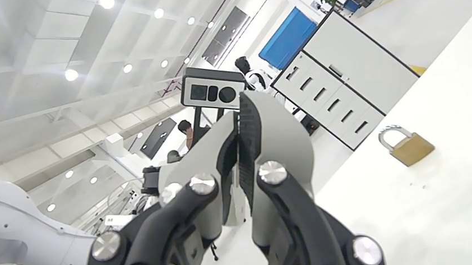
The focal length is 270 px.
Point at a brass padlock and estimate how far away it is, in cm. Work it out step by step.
Location: (412, 148)
Edges: (394, 157), (412, 133)
Size in pixels = √((412 - 394)² + (157 - 133)²) = 30 px
True size ≈ 4.0 cm
Depth = focal length × true size / size in pixels = 270 × 4.0 / 30 = 36.0 cm
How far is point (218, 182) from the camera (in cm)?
8.8
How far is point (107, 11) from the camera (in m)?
3.980
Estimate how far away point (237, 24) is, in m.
6.260
